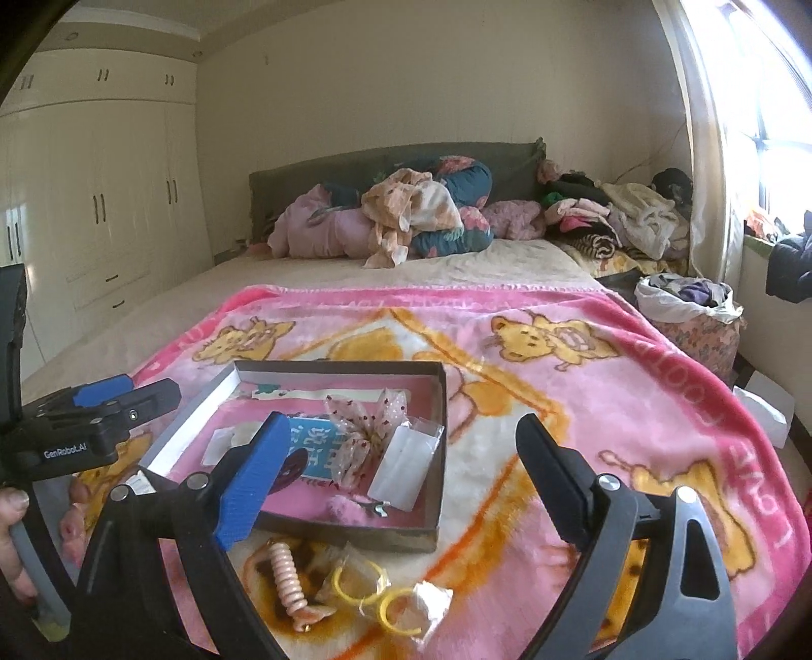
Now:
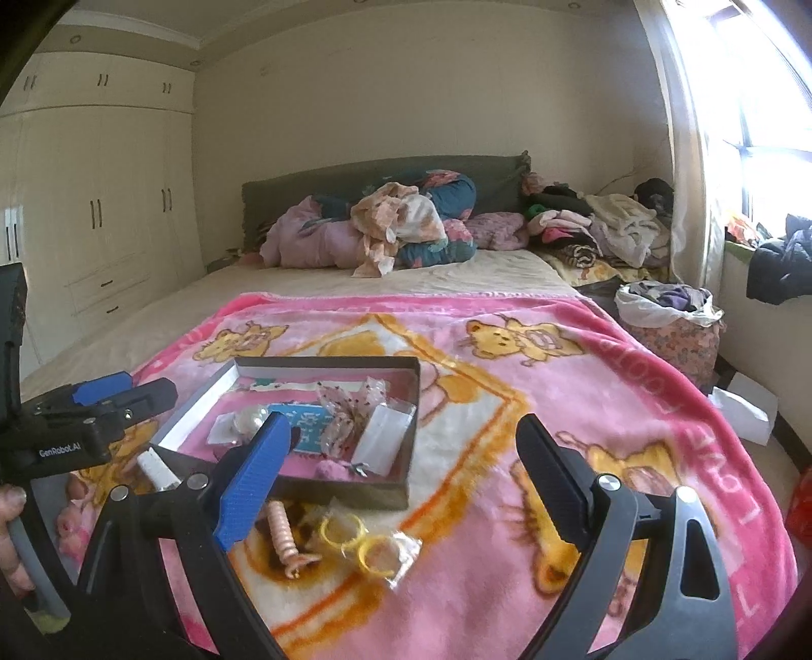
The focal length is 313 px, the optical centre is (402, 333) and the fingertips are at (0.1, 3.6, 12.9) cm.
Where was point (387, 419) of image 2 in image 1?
[410, 443]
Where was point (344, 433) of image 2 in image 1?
[359, 458]
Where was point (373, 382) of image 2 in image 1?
[393, 395]
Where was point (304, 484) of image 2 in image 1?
[313, 525]
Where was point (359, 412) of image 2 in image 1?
[376, 431]
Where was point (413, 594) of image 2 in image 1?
[442, 652]
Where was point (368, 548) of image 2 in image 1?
[390, 604]
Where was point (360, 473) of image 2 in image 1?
[379, 513]
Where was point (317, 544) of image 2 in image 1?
[330, 597]
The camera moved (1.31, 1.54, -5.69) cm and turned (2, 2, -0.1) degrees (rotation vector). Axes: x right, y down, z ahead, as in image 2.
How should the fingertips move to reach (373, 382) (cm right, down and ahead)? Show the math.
Match in image 1: (393, 395)
Lens distortion: small
Without the rotation = (393, 395) rotated by (-2, -2, 0.1) degrees = (382, 407)
Shift in y = 407 − 382 = 25 px
Pixels from centre = 407 − 333 = 74 px
Depth = (focal length × move down − pixels from centre × move ahead) ÷ shift = (313 × 1.54 − 74 × (-5.69)) ÷ 25 = (482.02 − (-421.06)) ÷ 25 = 903.08 ÷ 25 = 36.1 cm
Right of the camera = (x − centre x) × depth ÷ focal length = (373 − 402) × 36.1 ÷ 313 = -3.3 cm
Down from the camera = (y − centre y) × depth ÷ focal length = (382 − 333) × 36.1 ÷ 313 = 5.7 cm
From the fingertips = (right, down, depth) − fingertips = (-3.3, 5.7, 36.1) − (0.1, 3.6, 12.9) = (-3.4, 2.1, 23.2) cm
Between the fingers? no
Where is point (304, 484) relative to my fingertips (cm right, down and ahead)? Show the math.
Match in image 1: (313, 525)
Lens distortion: too large to triangulate
Estimated depth ≈ 23.2 cm
Right of the camera ≈ -8.3 cm
Down from the camera ≈ 12.7 cm
From the fingertips = (right, down, depth) − fingertips = (-8.3, 12.7, 23.2) − (0.1, 3.6, 12.9) = (-8.4, 9.1, 10.3) cm
Between the fingers? no
